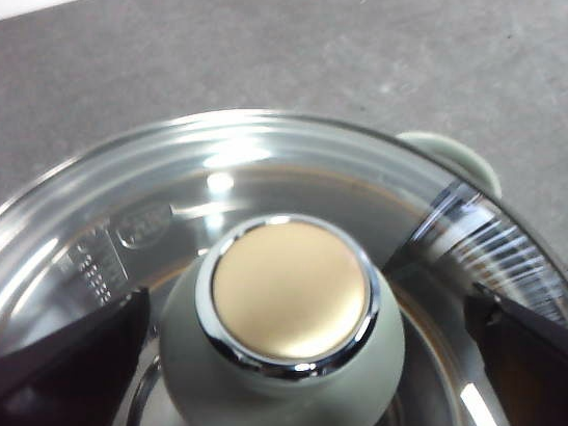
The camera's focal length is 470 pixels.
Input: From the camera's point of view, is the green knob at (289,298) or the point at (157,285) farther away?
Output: point at (157,285)
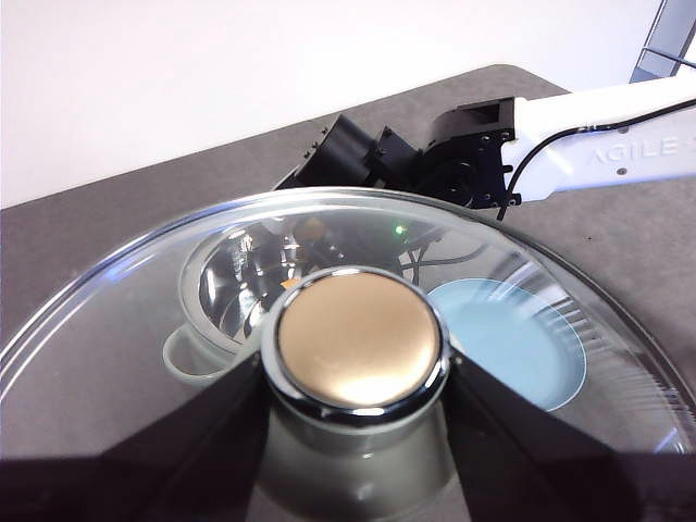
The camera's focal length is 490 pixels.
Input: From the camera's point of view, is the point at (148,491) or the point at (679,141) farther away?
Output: point at (679,141)
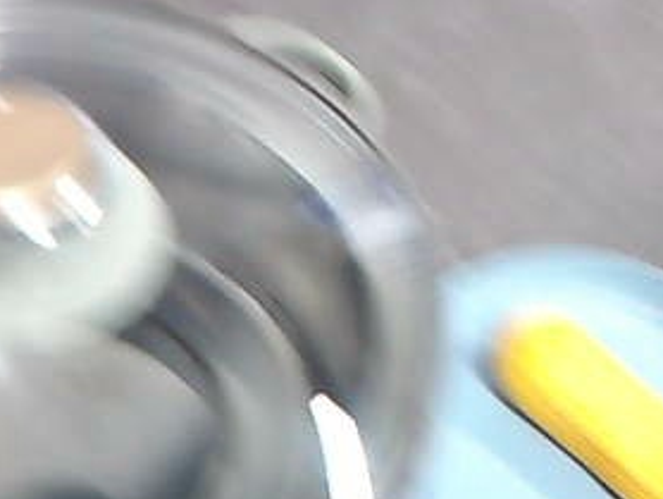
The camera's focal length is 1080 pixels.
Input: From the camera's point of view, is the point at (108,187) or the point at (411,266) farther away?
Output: point at (411,266)
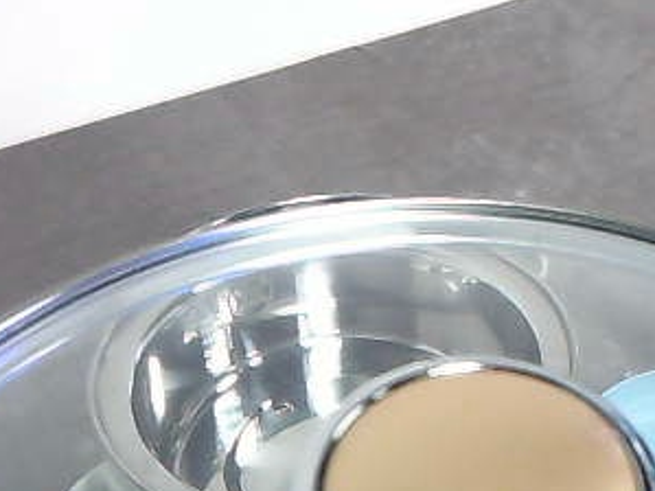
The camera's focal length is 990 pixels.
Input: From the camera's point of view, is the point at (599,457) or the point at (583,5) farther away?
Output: point at (583,5)
